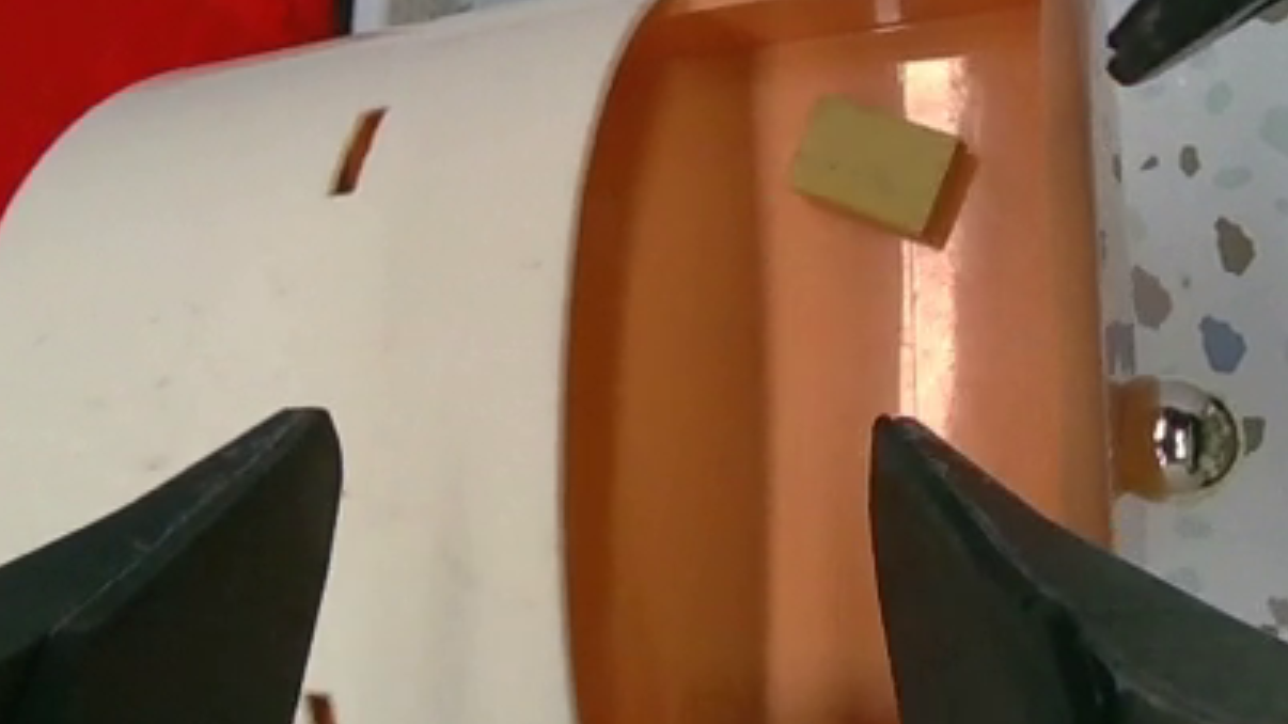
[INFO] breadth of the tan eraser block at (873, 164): 2.2 centimeters.
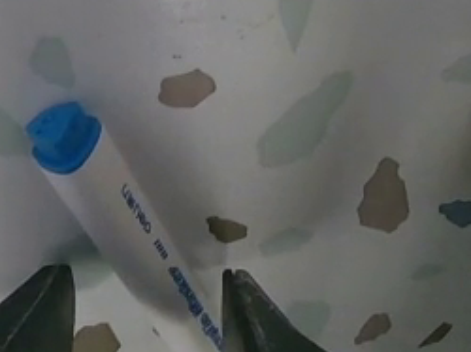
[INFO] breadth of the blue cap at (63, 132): 1.2 centimeters.
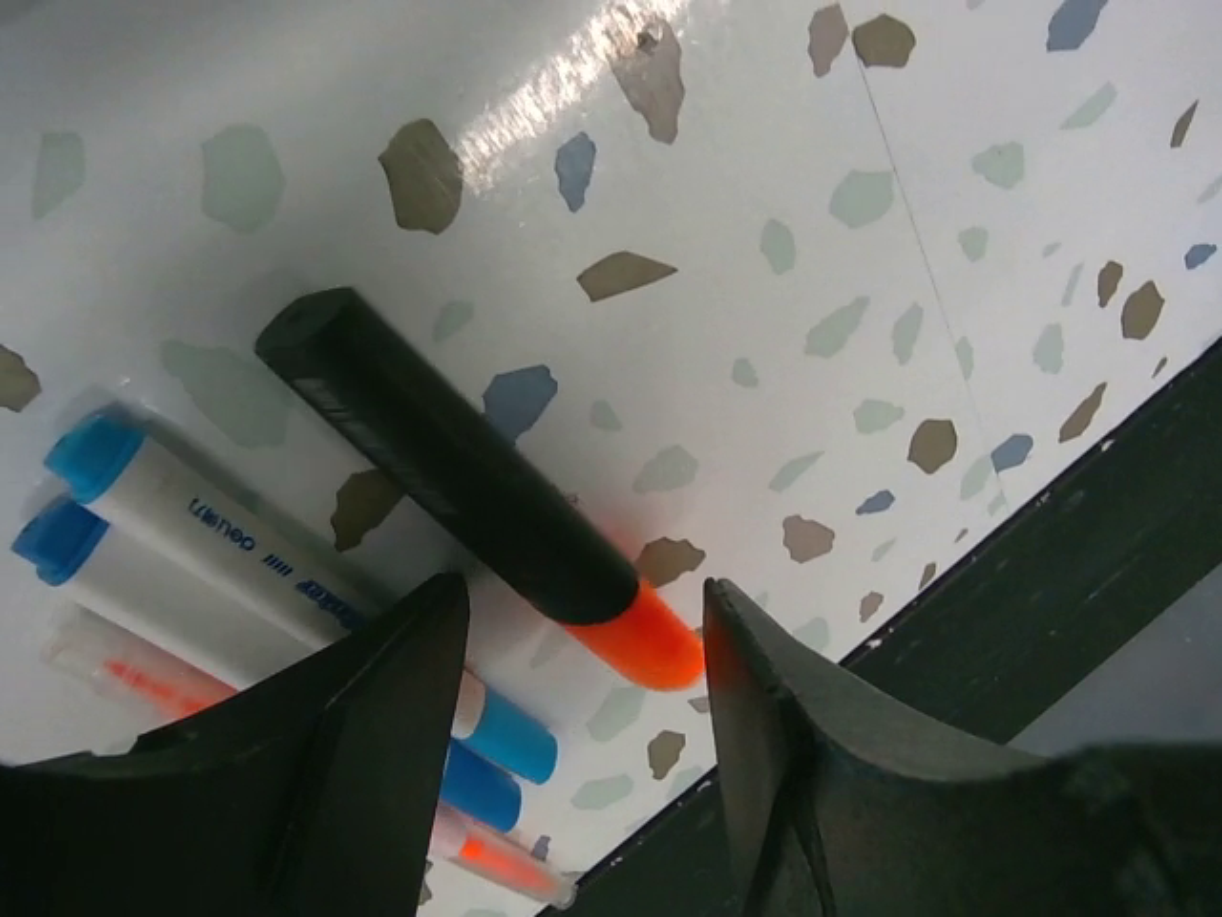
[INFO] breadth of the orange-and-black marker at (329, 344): 1.7 centimeters.
